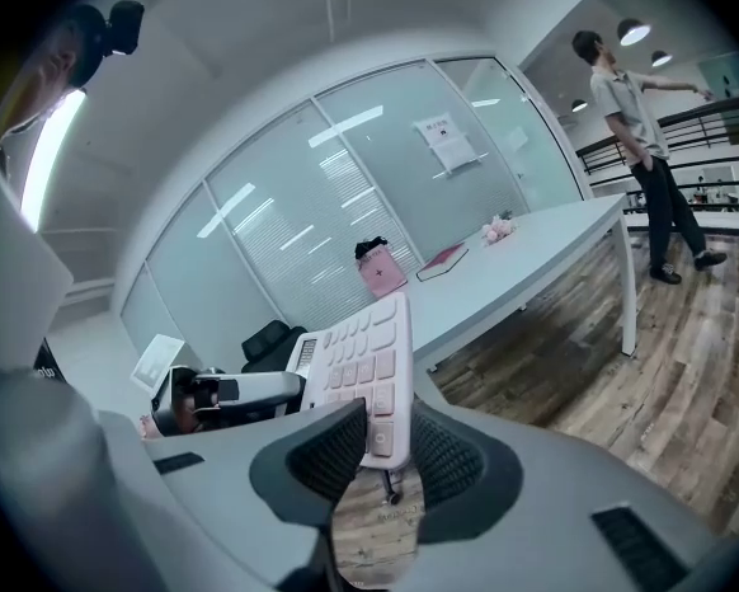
Input: Distance from camera to the spot at pixel (224, 358): does it exceed 0.6 meters? Write 1 for yes and 0 for no.
Output: 1
Input: the depth at the spot at pixel (321, 248) (m)? Leave out the unit.
Output: 1.35
Input: depth from camera for the spot at pixel (530, 311)
In m, please. Leave out the unit.
Output: 1.24
Input: How much farther away does the spot at pixel (219, 277) sit than the spot at pixel (404, 351) (m)? Leave out the unit.
Output: 1.25
Input: Check: the spot at pixel (346, 219) nearer than 2.9 meters to camera? Write 1 for yes and 0 for no.
Output: 1
Input: For the log: distance between the spot at pixel (224, 358) and the spot at pixel (530, 311) (m)? Leave out the unit.
Output: 2.66
Input: Between the spot at pixel (321, 248) and the spot at pixel (264, 319), what's the distance (m)? Leave out the unit.
Output: 0.71
